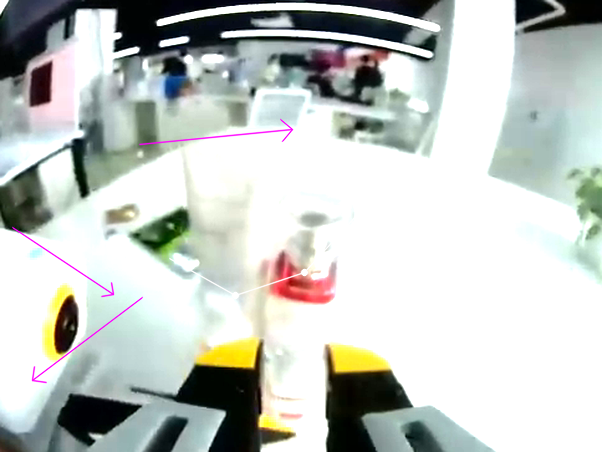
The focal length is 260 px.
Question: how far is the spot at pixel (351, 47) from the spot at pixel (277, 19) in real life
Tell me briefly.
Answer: I get 1.248 m.

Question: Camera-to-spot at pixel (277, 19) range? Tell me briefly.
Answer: 3.233 m from the camera.

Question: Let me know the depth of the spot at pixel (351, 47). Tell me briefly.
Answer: It's about 3.379 m away.

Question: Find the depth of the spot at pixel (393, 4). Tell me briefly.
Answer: Roughly 2.819 m.

